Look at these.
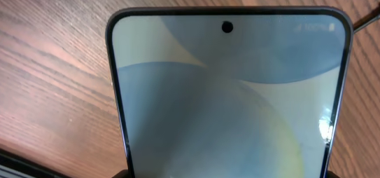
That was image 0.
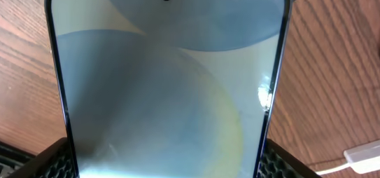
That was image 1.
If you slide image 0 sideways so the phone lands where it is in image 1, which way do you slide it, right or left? left
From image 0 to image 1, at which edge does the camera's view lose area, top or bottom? top
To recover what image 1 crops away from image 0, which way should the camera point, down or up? up
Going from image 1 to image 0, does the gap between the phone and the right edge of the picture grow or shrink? shrink
